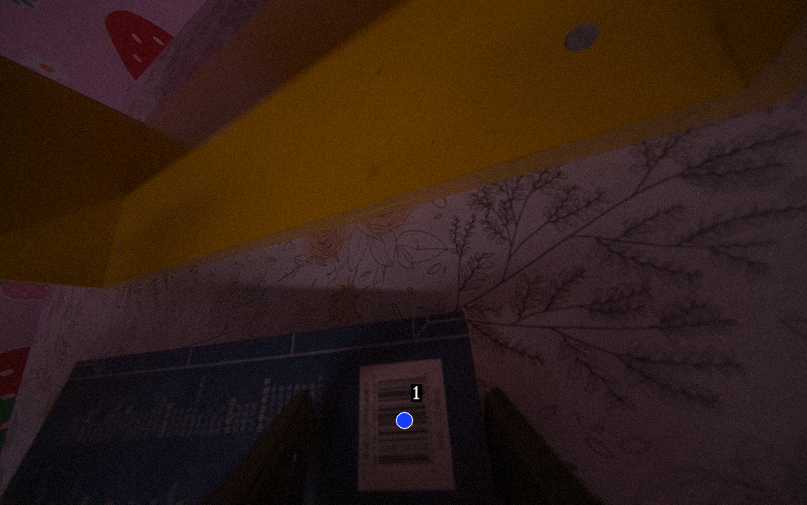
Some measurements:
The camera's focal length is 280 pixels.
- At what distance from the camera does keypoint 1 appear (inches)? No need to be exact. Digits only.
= 4
